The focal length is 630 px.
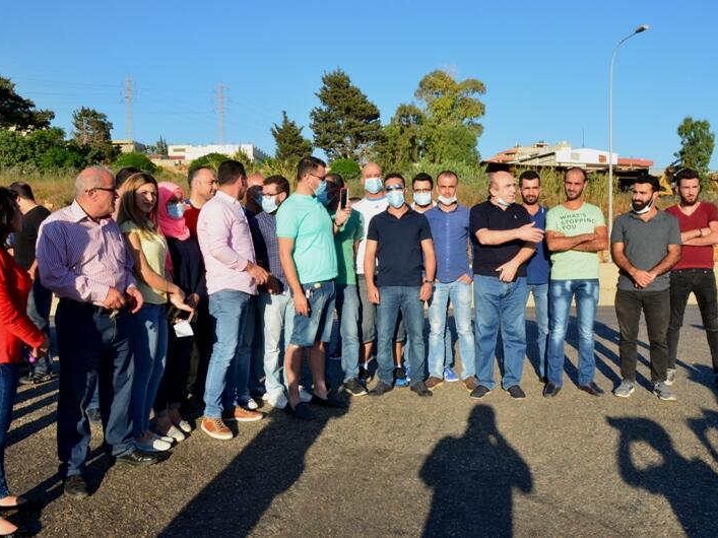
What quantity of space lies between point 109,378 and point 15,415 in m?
1.99

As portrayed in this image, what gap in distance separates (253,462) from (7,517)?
1.54 meters

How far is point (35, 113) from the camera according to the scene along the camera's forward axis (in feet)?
150

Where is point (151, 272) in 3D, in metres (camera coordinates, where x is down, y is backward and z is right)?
(0.02, -4.45, -1.46)

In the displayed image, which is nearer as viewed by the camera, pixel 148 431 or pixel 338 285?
pixel 148 431

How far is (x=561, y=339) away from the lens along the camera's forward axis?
6.11 metres

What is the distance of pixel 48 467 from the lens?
438 cm

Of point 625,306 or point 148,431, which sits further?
point 625,306

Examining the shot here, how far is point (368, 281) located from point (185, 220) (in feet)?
6.19

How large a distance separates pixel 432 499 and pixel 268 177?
397 cm

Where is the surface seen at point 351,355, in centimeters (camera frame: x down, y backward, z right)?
(87, -637, -7)

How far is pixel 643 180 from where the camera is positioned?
20.1 feet

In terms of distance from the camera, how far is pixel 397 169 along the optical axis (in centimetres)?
3315

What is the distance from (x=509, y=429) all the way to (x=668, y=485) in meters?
1.35

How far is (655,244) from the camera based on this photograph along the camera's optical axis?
19.7 feet

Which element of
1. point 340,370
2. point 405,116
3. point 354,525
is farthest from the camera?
point 405,116

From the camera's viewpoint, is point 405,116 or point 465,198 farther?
point 405,116

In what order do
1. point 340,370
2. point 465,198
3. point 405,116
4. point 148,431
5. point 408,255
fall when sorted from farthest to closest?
point 405,116, point 465,198, point 340,370, point 408,255, point 148,431

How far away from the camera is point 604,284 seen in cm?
1614

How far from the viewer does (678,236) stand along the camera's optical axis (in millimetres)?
6020

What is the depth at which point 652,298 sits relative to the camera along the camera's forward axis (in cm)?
603

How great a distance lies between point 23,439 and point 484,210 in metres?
4.49

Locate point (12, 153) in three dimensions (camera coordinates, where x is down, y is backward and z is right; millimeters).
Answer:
(-4854, -26505, -14581)
